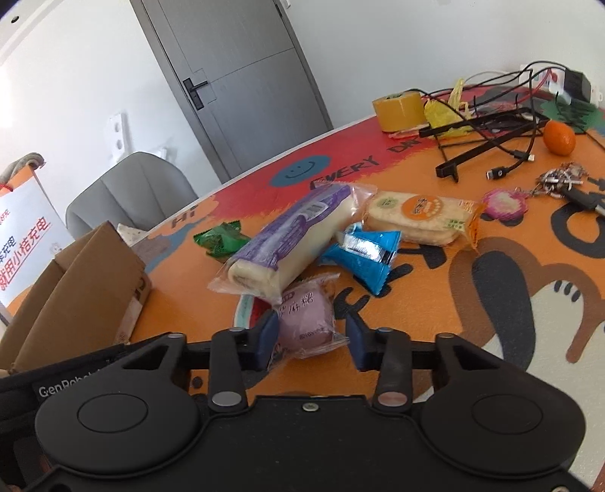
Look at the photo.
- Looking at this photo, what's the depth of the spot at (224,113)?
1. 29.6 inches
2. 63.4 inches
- 2. 63.4 inches
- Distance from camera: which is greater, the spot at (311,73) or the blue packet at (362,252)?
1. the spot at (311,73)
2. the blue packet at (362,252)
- 1. the spot at (311,73)
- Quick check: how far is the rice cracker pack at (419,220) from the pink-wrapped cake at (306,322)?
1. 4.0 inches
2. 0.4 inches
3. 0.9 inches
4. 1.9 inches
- 1. 4.0 inches
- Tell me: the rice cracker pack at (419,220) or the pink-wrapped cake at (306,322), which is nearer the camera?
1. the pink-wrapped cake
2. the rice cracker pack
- 1. the pink-wrapped cake
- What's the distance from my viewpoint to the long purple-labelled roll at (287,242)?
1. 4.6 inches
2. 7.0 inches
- 2. 7.0 inches
